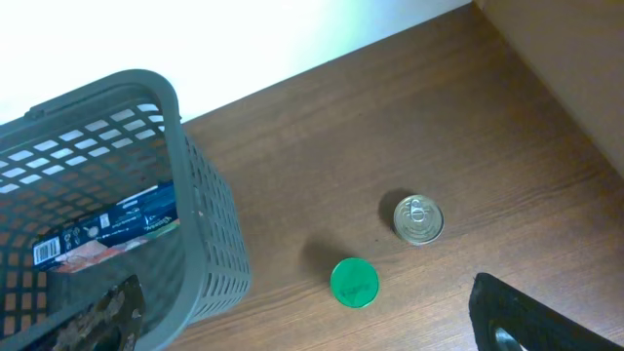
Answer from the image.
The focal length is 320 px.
> Measure how far the green-lidded jar at (354, 283) is from the gripper's fingertips. Report lengths in cm. Round it.
My estimate: 35 centimetres.
